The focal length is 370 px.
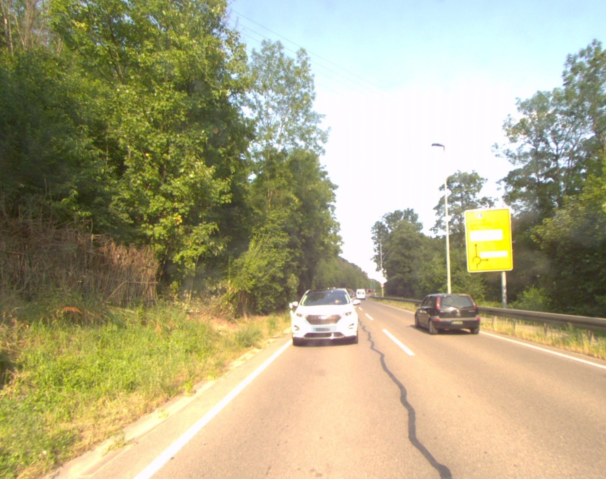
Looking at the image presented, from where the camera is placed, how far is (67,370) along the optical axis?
6331 mm

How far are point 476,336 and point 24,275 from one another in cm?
948

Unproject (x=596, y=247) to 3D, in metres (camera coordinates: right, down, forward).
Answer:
(10.70, 0.27, 12.47)

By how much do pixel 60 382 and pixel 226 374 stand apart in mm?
2775

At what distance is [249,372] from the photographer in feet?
25.6

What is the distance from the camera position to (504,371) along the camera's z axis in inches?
259

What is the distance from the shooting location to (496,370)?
6.79 meters

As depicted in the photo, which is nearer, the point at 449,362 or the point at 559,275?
the point at 449,362

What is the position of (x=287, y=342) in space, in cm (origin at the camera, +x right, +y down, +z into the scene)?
(-47, 354, 1248)

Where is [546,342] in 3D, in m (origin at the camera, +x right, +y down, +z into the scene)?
(7.11, 2.97, 9.78)

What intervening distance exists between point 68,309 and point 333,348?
6.36m

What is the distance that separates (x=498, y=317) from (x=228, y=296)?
36.0 ft

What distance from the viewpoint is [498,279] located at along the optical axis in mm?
36684

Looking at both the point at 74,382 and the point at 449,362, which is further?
the point at 449,362

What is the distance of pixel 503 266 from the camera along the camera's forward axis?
18992 millimetres

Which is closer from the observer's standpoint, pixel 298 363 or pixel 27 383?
pixel 27 383

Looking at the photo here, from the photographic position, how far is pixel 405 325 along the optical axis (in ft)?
53.7

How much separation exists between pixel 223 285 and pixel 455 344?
35.7 feet

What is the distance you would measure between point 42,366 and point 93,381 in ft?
3.24

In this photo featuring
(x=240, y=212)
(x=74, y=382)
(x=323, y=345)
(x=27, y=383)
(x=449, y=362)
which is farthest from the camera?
(x=240, y=212)

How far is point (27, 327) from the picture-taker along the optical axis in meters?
6.71

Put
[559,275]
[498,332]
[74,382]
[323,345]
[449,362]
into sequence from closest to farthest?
[74,382]
[449,362]
[498,332]
[323,345]
[559,275]

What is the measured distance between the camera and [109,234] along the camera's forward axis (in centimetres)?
1224
